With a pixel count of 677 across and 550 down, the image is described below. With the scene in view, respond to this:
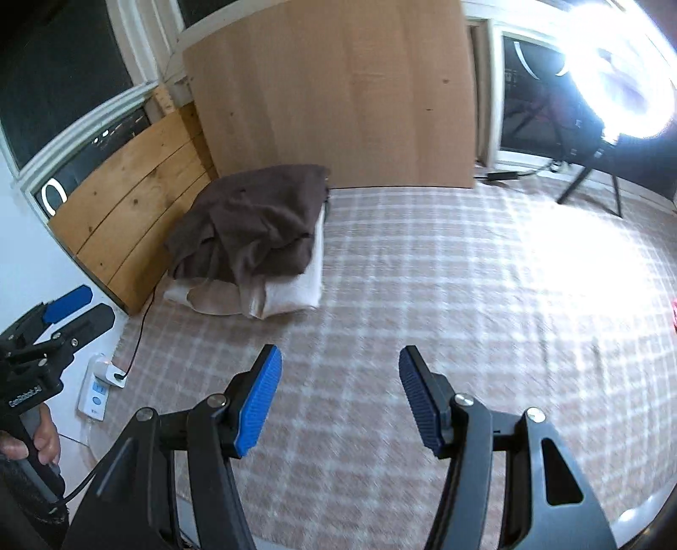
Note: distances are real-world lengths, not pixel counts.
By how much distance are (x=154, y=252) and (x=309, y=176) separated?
0.37 metres

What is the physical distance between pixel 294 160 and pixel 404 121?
23.2 centimetres

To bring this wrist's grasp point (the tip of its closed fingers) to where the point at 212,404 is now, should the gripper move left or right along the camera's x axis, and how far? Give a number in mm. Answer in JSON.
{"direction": "left", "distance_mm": 42}

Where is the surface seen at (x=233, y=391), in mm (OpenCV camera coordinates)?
(-37, 39, 81)

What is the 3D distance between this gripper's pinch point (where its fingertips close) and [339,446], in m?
0.17

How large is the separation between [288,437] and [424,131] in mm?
502

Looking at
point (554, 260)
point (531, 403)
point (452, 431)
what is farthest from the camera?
point (554, 260)

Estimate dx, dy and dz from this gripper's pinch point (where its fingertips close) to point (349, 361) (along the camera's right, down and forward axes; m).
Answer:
(0.011, 0.055, 0.154)

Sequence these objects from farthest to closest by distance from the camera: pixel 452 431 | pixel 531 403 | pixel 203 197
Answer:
1. pixel 203 197
2. pixel 531 403
3. pixel 452 431

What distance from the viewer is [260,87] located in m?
0.38

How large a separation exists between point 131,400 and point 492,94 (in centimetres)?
86.1

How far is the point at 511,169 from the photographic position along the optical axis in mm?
453

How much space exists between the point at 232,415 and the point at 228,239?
11.53 inches

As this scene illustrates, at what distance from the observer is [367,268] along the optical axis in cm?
36.1

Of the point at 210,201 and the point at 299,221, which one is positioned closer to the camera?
the point at 299,221

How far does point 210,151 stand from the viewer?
0.50 metres

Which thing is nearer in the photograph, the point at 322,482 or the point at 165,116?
the point at 322,482

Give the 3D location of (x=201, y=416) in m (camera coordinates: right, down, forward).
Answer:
(-0.043, 0.042, 0.065)

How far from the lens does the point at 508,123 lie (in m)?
0.41

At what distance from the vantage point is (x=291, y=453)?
228 mm

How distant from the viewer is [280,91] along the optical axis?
383mm

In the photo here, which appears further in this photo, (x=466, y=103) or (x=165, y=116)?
(x=165, y=116)

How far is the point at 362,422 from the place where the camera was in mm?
239

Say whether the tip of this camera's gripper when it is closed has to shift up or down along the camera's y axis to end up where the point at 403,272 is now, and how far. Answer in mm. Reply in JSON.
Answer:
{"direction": "up", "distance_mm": 48}

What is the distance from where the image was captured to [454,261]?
33.9 centimetres

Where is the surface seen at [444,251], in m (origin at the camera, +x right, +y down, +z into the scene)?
(0.153, -0.043, 0.354)

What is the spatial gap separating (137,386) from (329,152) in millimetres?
551
